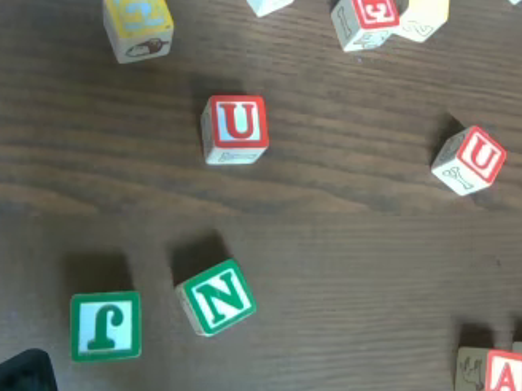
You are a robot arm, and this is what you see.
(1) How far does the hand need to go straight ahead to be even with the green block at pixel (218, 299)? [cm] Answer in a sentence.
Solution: Moving straight along its axis, the tool tip reaches the level of the green block at pixel (218, 299) after 13.6 centimetres.
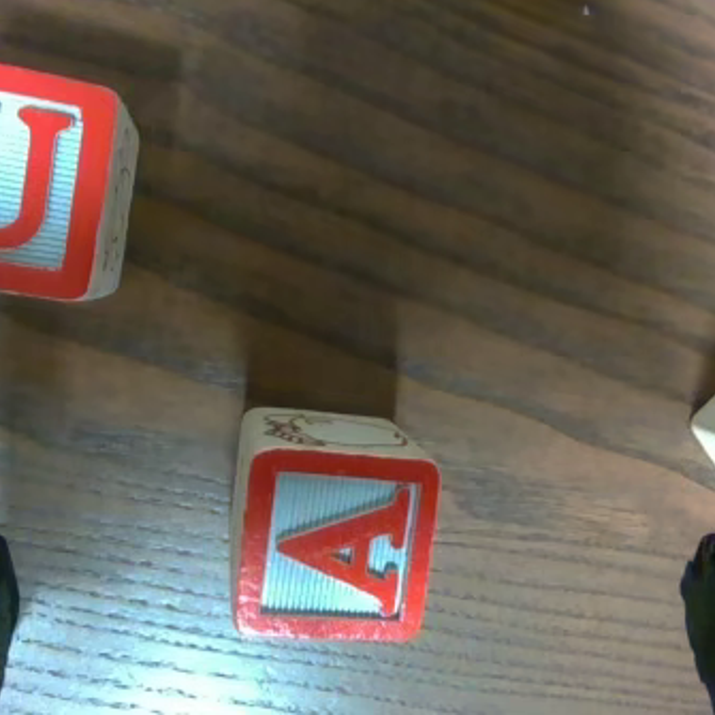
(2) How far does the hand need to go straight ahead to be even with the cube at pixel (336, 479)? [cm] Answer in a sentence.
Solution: Moving straight along its axis, the tool tip reaches the level of the cube at pixel (336, 479) after 1.4 centimetres.
